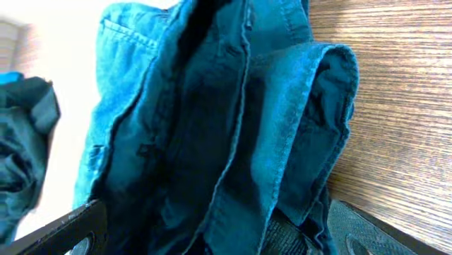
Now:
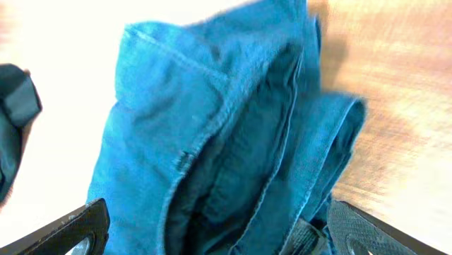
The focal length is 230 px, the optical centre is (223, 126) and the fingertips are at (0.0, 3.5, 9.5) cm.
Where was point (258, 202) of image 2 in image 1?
[210, 202]
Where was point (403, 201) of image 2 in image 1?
[441, 198]
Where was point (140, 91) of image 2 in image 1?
[106, 83]
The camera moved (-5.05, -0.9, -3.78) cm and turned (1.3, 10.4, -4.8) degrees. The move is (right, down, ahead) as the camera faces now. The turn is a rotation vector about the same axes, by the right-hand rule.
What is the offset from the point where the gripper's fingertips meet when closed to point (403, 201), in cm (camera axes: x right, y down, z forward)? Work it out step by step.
In image 1: (441, 198)
Lens distortion: small
Without the rotation = (441, 198) rotated by (-1.3, -10.4, 4.8) degrees = (368, 208)
Shift in x = 368 - 403 = -35 px
Pixels from centre = 368 - 223 = 145 px
Depth = (focal length · move right - pixels from centre · move ahead) / shift = (230 · (-5.05) - 145 · (-3.78)) / (-35) = (-1161.5 - (-548.1)) / (-35) = -613.4 / (-35) = 17.5 cm
Right of the camera ≈ 13.9 cm
Down from the camera ≈ 5.8 cm
Offset = (right, down, depth) - fingertips = (13.9, 5.8, 17.5) - (0.0, 3.5, 9.5) = (13.9, 2.3, 8.0) cm
Would closing now pinch that exact spot? no
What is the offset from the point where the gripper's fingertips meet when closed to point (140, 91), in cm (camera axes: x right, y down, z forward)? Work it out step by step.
In image 1: (106, 83)
Lens distortion: small
Without the rotation = (106, 83) rotated by (-1.3, -10.4, 4.8) degrees = (53, 71)
Shift in x = 53 - 140 = -87 px
Pixels from centre = 53 - 223 = -170 px
Depth = (focal length · move right - pixels from centre · move ahead) / shift = (230 · (-5.05) - (-170) · (-3.78)) / (-87) = (-1161.5 - 642.6) / (-87) = -1804.1 / (-87) = 20.7 cm
Right of the camera = (x - centre x) · depth / focal length = (140 - 223) · 20.7 / 230 = -7.5 cm
Down from the camera = (y - centre y) · depth / focal length = (91 - 126) · 20.7 / 230 = -3.1 cm
Offset = (right, down, depth) - fingertips = (-7.5, -3.1, 20.7) - (0.0, 3.5, 9.5) = (-7.5, -6.6, 11.2) cm
Would closing now pinch that exact spot? no
